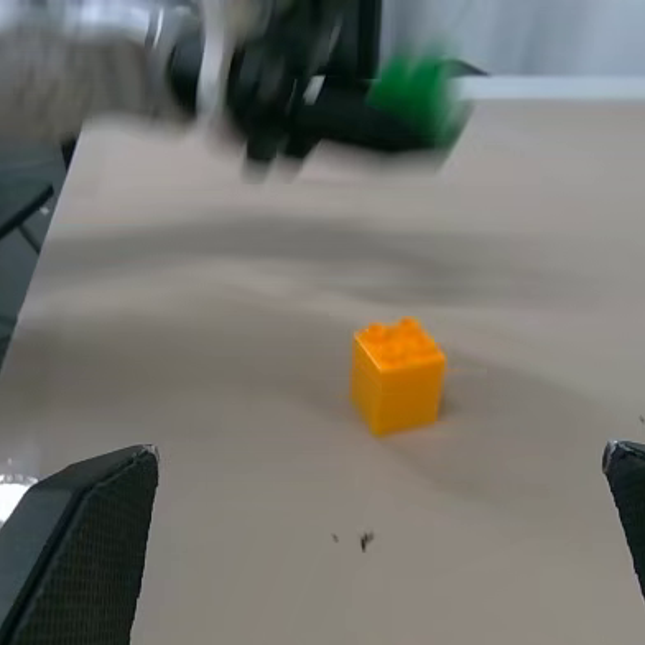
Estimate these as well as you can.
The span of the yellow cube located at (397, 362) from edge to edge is 39 millimeters.
